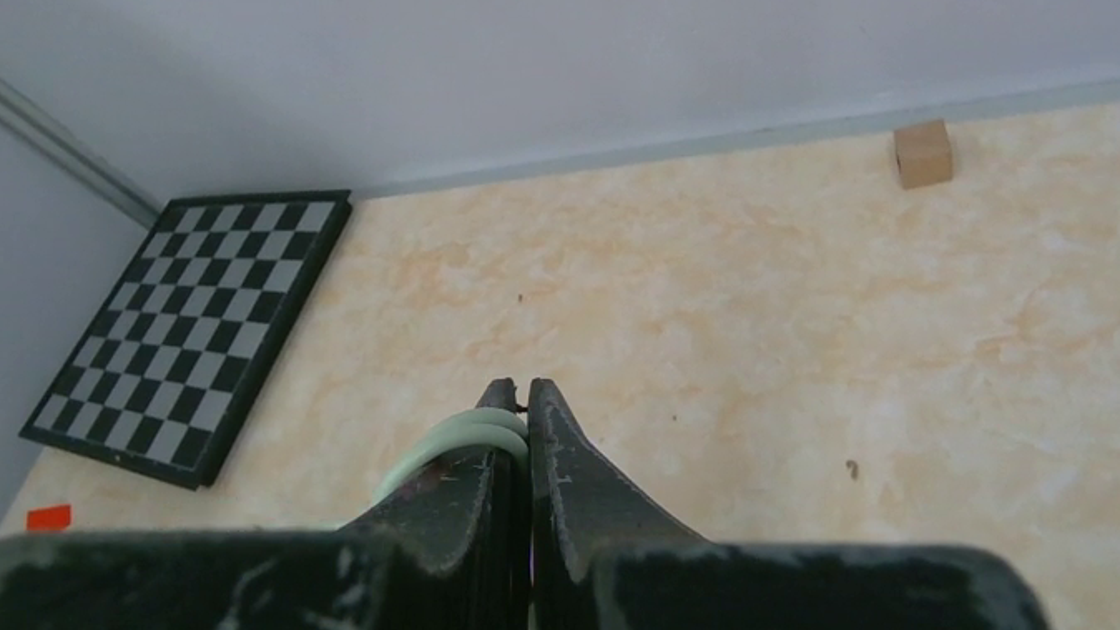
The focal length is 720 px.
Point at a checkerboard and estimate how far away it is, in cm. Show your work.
Location: (147, 403)
Endpoints: (114, 462), (250, 196)
Span in the image = √((250 - 114)² + (462 - 196)²) = 299 px
True span ≈ 30.9 cm
Depth = focal length · true span / span in the image = 720 · 30.9 / 299 = 74.4 cm
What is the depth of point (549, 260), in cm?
58.9
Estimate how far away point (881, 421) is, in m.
0.411
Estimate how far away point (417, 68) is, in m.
0.611
